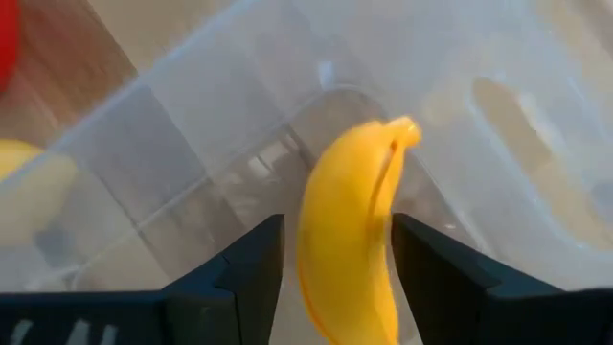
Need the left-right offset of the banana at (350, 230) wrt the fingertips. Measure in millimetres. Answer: From here, 3 mm to the right.
